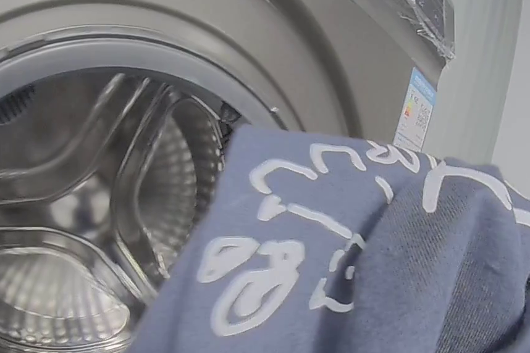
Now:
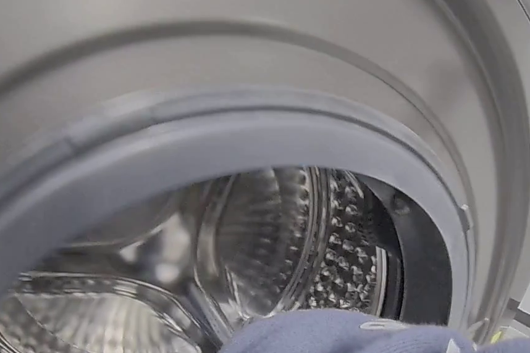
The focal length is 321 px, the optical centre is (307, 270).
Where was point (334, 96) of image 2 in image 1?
[141, 28]
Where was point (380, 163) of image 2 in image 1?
[176, 66]
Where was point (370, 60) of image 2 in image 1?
[169, 9]
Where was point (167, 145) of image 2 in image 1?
[44, 51]
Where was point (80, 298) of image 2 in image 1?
[17, 255]
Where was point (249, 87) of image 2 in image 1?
[89, 26]
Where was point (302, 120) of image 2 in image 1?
[117, 39]
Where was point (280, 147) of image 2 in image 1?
[104, 53]
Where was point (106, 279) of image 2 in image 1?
[37, 232]
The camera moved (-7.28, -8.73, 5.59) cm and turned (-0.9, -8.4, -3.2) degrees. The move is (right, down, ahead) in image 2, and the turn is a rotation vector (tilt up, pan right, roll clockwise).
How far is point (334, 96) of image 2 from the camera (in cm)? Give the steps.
Same point in image 1: (141, 28)
Lens distortion: too large to triangulate
Depth by eye: about 9.6 cm
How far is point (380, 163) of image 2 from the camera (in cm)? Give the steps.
Same point in image 1: (176, 66)
Lens distortion: too large to triangulate
Depth by eye: about 11.4 cm
